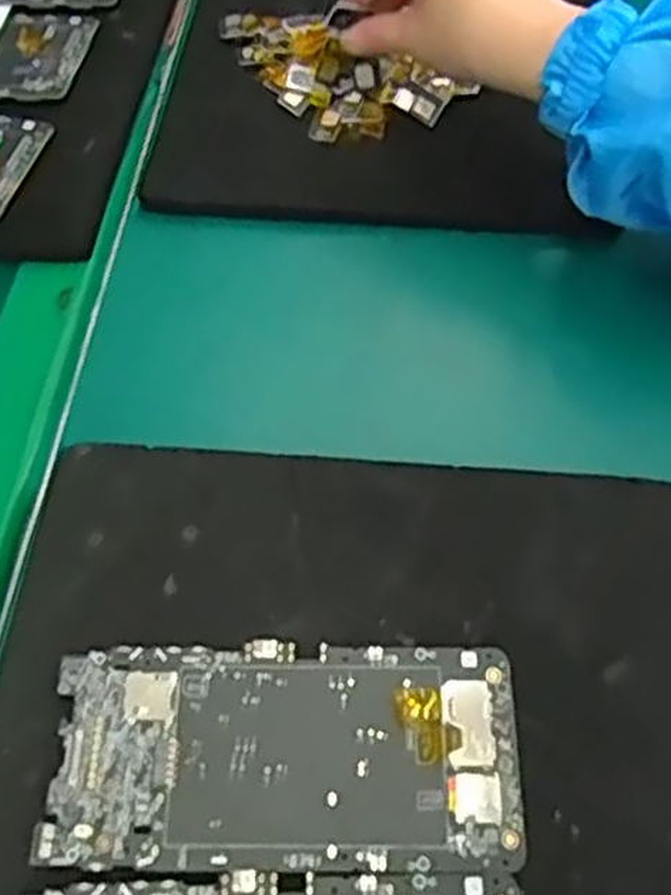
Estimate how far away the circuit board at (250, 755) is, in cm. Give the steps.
Edges: (57, 770), (520, 770)
True span ≈ 15.5 cm
Apparent span = 520 − 57 = 463 px
Focal length ≈ 960 px
Distance = focal length × true span / apparent span = 960 × 15.5 / 463 = 32.1 cm
